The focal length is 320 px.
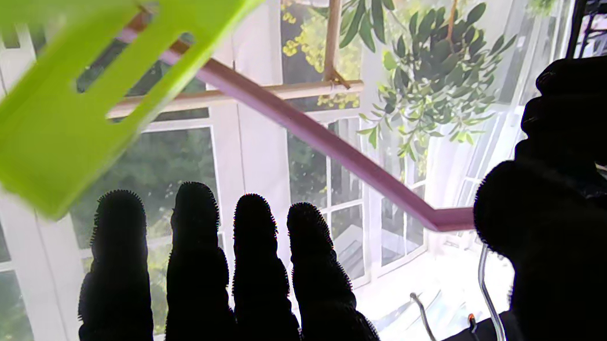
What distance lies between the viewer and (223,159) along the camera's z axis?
1.813ft

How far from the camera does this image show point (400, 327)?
821mm

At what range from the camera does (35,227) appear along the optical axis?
1.367ft

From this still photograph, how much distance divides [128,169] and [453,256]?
0.862 metres

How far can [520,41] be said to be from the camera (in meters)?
0.731

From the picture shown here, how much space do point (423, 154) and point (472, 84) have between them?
0.596ft

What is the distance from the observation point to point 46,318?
44.3cm

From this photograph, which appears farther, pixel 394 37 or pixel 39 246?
pixel 394 37

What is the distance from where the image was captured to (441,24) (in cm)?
66.3

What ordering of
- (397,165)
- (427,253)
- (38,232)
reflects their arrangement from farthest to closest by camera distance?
1. (427,253)
2. (397,165)
3. (38,232)

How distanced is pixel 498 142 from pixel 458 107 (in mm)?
161

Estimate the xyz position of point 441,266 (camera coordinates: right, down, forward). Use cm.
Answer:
(38.0, 26.6, 90.5)

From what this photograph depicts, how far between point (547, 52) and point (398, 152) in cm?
41.8

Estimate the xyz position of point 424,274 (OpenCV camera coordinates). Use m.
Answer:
(0.309, 0.267, 0.834)

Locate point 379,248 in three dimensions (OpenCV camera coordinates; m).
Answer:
(0.170, 0.178, 0.729)

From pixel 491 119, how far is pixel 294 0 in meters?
0.556

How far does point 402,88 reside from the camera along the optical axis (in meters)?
0.683

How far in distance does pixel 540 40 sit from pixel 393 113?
1.247 ft

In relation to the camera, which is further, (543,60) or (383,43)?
(543,60)

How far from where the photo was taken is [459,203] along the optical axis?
865mm

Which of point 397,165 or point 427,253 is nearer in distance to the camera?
point 397,165

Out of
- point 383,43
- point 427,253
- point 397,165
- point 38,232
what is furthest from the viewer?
point 427,253

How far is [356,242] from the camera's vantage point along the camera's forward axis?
2.275ft
